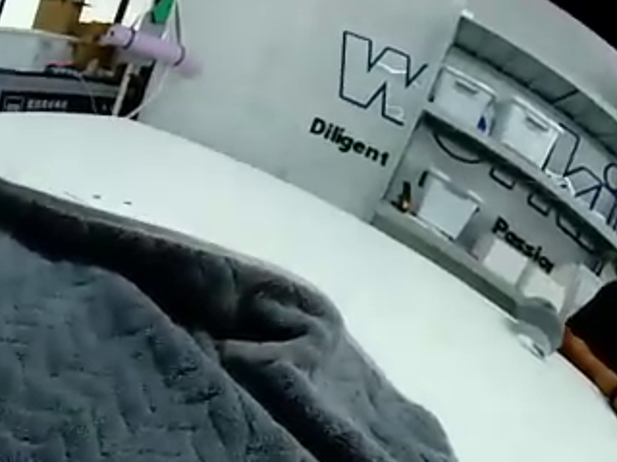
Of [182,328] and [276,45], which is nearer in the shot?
[182,328]

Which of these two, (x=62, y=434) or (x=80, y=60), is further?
(x=80, y=60)

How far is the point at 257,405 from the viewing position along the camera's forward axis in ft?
0.627

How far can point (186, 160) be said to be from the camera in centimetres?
74.3

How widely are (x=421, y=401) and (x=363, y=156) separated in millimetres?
2299

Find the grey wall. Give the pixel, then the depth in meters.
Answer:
(297, 0), 2.356 meters

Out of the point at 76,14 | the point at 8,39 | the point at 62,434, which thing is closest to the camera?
the point at 62,434

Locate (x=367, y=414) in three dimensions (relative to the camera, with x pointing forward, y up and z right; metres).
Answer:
(0.234, -0.111, 0.041)

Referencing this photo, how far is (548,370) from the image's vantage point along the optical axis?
24.46 inches

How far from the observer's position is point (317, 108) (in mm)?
2514

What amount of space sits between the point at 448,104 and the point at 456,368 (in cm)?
174.7

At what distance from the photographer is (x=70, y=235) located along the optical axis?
0.231m

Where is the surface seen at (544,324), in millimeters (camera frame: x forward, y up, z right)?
(677, -144, 466)

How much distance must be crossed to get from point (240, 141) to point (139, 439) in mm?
2556

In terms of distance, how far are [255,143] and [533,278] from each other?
180.8 cm

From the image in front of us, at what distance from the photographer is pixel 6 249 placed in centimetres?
21.7

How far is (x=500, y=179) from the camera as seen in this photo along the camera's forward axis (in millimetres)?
2330

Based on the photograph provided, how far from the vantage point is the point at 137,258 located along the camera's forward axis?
23.2cm
